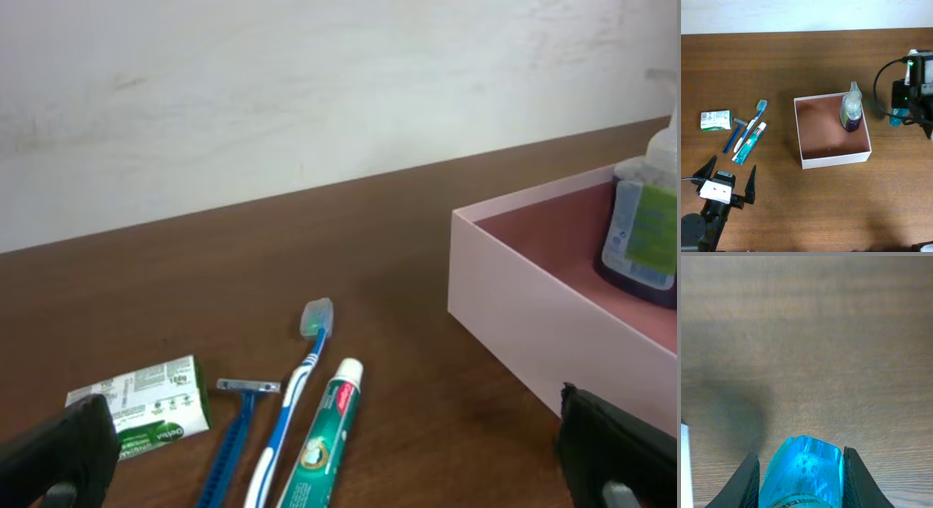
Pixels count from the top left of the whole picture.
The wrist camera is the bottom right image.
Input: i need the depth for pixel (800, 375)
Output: 31.5 cm.
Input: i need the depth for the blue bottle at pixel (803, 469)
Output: 7.6 cm.
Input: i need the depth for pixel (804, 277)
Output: 36.6 cm.
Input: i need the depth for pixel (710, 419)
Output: 27.9 cm.
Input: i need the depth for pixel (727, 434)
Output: 27.7 cm.
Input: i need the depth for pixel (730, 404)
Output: 28.9 cm.
